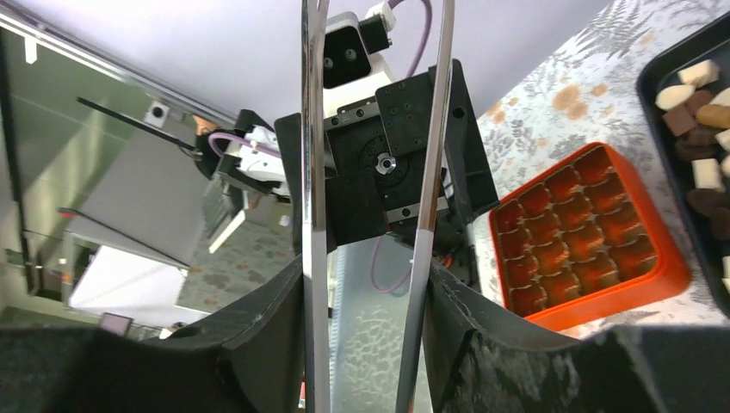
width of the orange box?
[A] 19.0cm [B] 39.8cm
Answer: A
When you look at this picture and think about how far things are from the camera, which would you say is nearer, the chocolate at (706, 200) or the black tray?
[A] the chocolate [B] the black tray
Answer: A
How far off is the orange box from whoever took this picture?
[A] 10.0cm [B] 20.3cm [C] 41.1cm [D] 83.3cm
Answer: C
